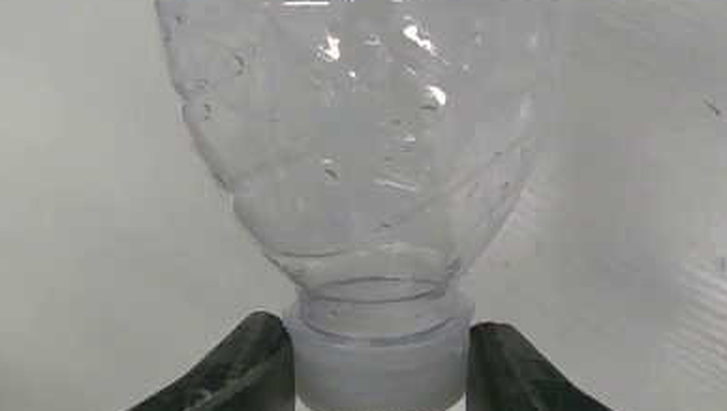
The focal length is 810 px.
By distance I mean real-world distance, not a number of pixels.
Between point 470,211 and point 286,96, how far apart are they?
0.100 feet

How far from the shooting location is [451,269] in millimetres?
121

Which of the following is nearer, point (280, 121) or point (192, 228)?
point (280, 121)

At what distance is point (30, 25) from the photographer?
0.479 meters

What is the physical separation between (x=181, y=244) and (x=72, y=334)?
0.245ft

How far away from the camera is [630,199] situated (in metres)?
0.320

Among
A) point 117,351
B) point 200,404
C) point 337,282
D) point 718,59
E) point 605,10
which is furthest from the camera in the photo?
point 117,351

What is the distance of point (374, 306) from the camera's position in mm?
123

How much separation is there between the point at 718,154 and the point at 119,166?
0.288 metres

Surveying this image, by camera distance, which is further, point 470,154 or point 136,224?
point 136,224

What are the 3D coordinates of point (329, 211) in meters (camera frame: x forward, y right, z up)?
(0.115, -0.005, -0.001)

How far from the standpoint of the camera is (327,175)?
11.3cm

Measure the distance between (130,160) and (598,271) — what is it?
24.4 centimetres

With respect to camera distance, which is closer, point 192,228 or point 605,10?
point 605,10

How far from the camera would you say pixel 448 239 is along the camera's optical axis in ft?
0.384

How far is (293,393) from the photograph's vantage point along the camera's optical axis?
0.447 feet

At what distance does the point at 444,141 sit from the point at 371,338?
3.3 cm

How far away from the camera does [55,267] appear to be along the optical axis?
1.397 feet

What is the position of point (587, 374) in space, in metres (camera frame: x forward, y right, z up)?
(0.309, 0.087, -0.066)

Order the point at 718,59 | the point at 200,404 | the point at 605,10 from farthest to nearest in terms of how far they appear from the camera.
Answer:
the point at 605,10 → the point at 718,59 → the point at 200,404

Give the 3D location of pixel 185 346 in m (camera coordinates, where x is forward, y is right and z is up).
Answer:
(0.383, -0.084, -0.067)

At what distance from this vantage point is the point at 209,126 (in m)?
0.118

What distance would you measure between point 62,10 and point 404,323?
0.411 meters
